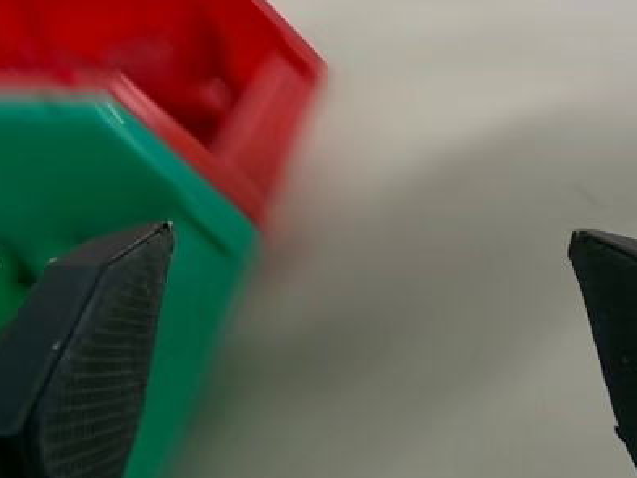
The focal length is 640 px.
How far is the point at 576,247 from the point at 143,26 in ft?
0.92

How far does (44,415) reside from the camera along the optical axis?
0.06 m

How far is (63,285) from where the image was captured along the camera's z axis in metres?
0.07

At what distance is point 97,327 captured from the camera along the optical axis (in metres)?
0.07

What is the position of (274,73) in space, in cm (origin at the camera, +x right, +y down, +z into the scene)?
(-2.0, -7.5, 28.5)

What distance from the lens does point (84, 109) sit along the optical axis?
0.19m

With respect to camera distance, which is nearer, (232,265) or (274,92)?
(232,265)

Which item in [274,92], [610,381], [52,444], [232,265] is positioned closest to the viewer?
[52,444]

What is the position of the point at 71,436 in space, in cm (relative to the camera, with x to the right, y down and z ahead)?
(-2.5, 2.0, 6.5)

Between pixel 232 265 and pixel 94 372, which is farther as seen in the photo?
pixel 232 265

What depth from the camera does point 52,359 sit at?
0.06 metres

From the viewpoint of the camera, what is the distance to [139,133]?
194 millimetres

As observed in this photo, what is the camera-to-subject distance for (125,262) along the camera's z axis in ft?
0.26

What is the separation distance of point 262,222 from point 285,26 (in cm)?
12.7

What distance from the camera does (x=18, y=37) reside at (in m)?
0.34

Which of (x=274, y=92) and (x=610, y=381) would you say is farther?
(x=274, y=92)

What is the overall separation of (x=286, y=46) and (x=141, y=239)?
0.775 feet

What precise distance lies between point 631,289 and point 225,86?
270 mm

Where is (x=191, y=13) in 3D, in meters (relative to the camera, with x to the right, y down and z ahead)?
(-0.063, -0.112, 0.311)

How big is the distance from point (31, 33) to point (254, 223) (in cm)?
20.4

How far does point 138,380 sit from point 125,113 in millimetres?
127

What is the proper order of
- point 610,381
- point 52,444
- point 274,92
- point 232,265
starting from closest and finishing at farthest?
1. point 52,444
2. point 610,381
3. point 232,265
4. point 274,92

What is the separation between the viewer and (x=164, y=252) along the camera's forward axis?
0.323ft
